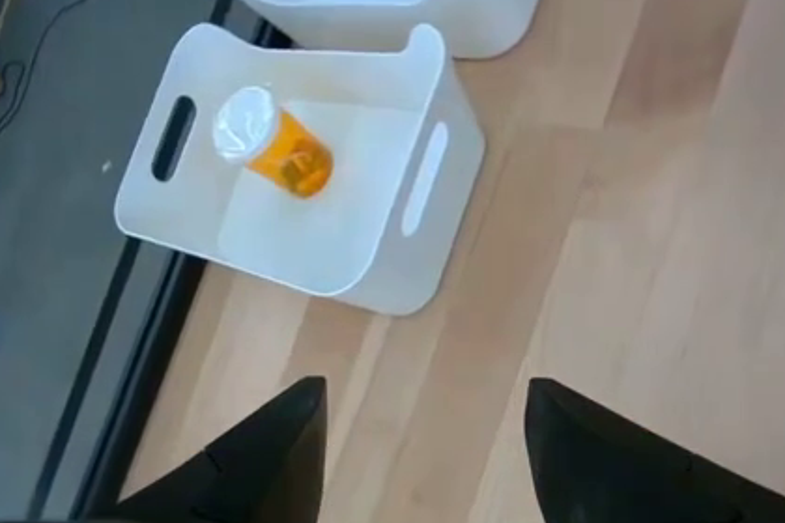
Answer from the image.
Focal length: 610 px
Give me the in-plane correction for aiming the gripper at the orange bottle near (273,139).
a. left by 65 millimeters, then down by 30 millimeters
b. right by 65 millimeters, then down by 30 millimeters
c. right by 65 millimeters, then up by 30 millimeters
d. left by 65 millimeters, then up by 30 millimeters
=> d
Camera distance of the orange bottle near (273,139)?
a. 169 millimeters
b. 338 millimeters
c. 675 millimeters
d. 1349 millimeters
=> b
